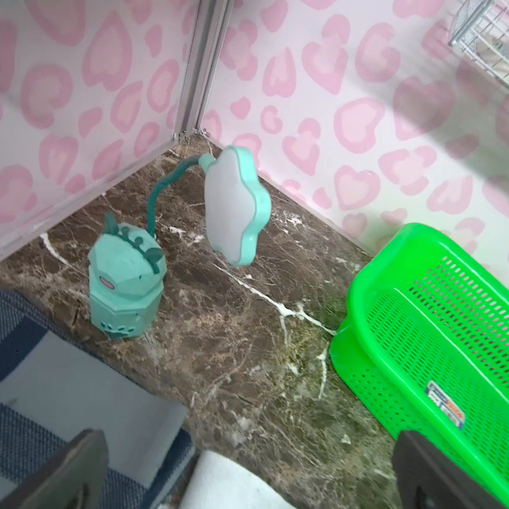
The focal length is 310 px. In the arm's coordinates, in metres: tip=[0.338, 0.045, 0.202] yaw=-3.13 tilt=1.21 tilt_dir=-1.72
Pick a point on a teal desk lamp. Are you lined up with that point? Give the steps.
Teal desk lamp: pixel (121, 287)
Where the gripper would land if lowered vertically: (159, 505)
Offset right in the picture: about -0.061 m
Offset up in the picture: about 0.120 m
Picture right, in the arm's axes = (cos(yaw), sin(yaw)) = (cos(-3.13), sin(-3.13)) = (-1.000, -0.012)
Picture up, in the arm's axes = (-sin(yaw), cos(yaw)) = (0.012, -1.000)
Move = offset right * picture right + offset up * picture up = -0.061 * (-1.000, -0.012) + 0.120 * (0.012, -1.000) = (0.062, -0.119) m
Goal = tip + move = (0.338, 0.045) + (0.062, -0.119) = (0.400, -0.074) m
Length of the move = sqrt(0.062^2 + (-0.119)^2) = 0.134 m
Lined up (within 0.02 m)? 0.134 >= 0.02, so no
